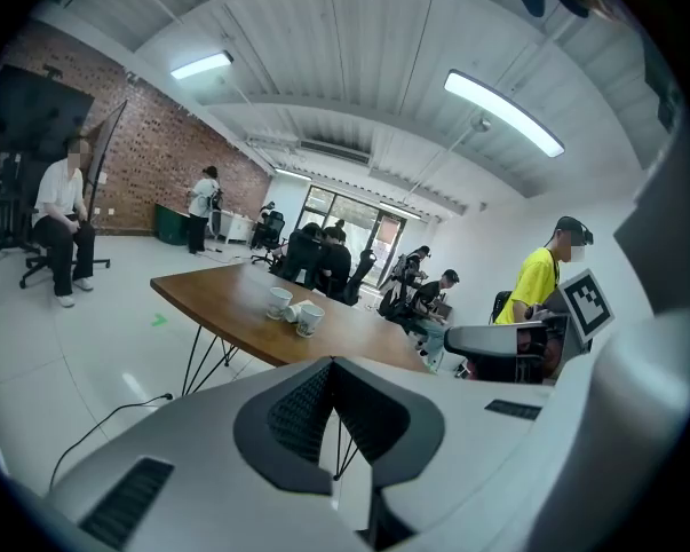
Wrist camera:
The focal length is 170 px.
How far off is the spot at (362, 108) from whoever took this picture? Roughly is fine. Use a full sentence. From where the picture was taken, the spot at (362, 108) is about 174 centimetres away.
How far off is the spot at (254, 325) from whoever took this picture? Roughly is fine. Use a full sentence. From where the picture was taken, the spot at (254, 325) is about 47 centimetres away.
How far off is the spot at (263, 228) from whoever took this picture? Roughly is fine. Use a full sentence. From where the picture was taken, the spot at (263, 228) is about 365 centimetres away.
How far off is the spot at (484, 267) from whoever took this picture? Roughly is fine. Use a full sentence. From where the picture was taken, the spot at (484, 267) is about 261 centimetres away.
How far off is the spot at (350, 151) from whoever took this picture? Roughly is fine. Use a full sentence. From where the picture was taken, the spot at (350, 151) is about 273 centimetres away.
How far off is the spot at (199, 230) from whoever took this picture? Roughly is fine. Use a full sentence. From where the picture was taken, the spot at (199, 230) is about 237 centimetres away.
